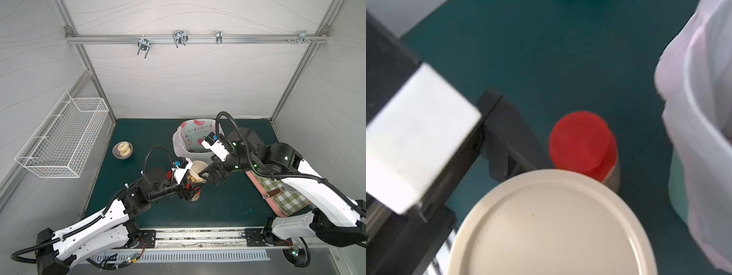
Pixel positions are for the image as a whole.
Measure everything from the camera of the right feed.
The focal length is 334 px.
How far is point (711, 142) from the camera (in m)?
0.19
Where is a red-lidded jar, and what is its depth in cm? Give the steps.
Location: (582, 146)
Edges: (551, 130), (618, 158)
Size in pixels = sqrt((618 - 551)^2 + (158 - 130)^2) = 73 px
Real size ≈ 7.5 cm
Distance = focal length * real size / size in pixels = 334 * 7.5 / 73 = 34.3 cm
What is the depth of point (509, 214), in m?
0.12
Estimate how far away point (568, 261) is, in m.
0.12
